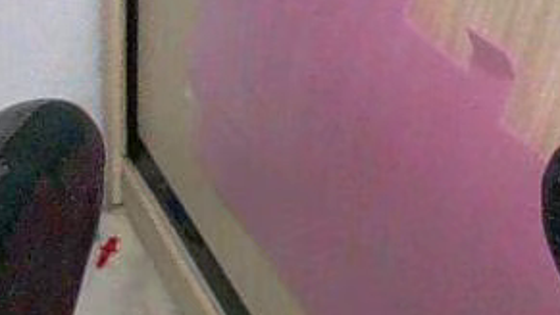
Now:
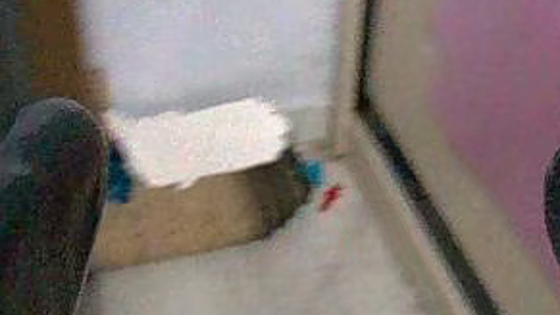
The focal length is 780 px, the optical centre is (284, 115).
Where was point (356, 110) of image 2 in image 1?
[127, 156]
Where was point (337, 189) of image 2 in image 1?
[112, 242]
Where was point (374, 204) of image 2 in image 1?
[151, 255]
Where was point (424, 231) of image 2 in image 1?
[201, 281]
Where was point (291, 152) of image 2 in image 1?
hidden
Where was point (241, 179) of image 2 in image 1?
hidden
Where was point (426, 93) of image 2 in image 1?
[192, 137]
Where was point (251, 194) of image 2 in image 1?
hidden
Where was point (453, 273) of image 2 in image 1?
out of view
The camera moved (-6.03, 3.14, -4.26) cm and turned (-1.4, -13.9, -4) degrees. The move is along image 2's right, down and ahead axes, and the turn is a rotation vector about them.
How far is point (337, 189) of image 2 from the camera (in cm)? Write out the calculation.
Same point in image 1: (112, 242)
Lens distortion: small
Corrected for the turn = (112, 242) rotated by (1.4, 13.9, 4) degrees = (297, 214)
Disparity in x = 297 - 337 = -40 px
Pixels from centre = 297 - 284 = 13 px
Depth = (focal length * move right - pixels from centre * move ahead) / disparity = (780 * (-6.03) - 13 * (-4.26)) / (-40) = (-4703.4 - (-55.38)) / (-40) = -4648.02 / (-40) = 116.2 cm
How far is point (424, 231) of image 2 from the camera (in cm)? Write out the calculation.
Same point in image 1: (201, 281)
Lens distortion: small
Corrected for the turn = (201, 281) rotated by (1.4, 13.9, 4) degrees = (380, 262)
Disparity in x = 380 - 424 = -44 px
Pixels from centre = 380 - 284 = 96 px
Depth = (focal length * move right - pixels from centre * move ahead) / disparity = (780 * (-6.03) - 96 * (-4.26)) / (-44) = (-4703.4 - (-408.96)) / (-44) = -4294.44 / (-44) = 97.6 cm
